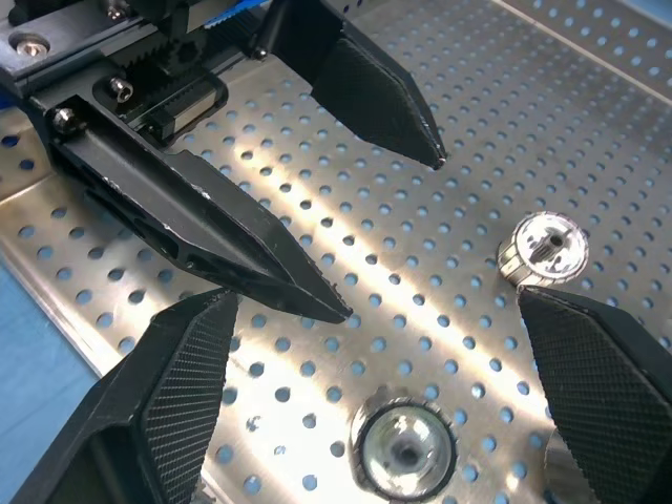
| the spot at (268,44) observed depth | 14.2 cm |
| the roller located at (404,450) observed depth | 17.4 cm |
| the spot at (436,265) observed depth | 22.2 cm |
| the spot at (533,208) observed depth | 25.9 cm |
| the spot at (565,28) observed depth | 34.3 cm |
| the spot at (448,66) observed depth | 31.2 cm |
